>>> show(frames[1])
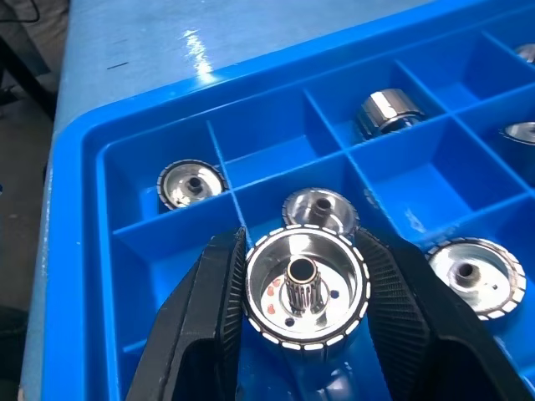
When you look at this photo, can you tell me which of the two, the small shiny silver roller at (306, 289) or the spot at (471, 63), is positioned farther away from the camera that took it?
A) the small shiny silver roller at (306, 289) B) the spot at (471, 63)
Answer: B
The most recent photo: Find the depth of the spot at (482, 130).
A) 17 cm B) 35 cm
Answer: A
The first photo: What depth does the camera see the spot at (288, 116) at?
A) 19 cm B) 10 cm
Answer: A
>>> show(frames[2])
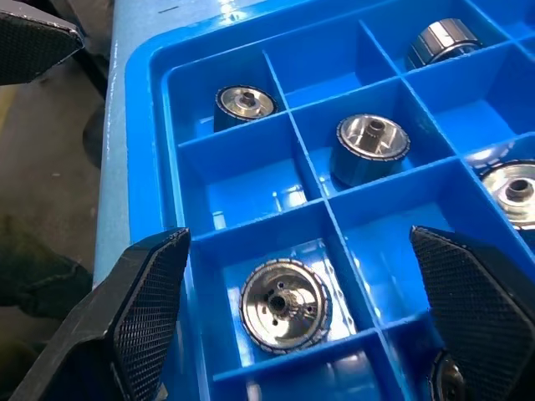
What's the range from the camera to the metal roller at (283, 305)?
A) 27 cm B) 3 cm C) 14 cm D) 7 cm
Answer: C
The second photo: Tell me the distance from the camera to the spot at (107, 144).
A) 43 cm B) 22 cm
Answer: B
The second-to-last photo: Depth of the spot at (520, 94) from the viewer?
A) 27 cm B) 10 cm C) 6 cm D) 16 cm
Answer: D
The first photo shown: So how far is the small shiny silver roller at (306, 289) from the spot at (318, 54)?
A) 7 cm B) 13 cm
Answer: B
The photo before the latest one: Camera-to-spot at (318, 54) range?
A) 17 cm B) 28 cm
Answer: A
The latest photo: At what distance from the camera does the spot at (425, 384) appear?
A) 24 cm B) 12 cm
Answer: B
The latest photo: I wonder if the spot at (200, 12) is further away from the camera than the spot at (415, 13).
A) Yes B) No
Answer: A
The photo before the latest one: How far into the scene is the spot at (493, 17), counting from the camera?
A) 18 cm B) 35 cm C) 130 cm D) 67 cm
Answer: A
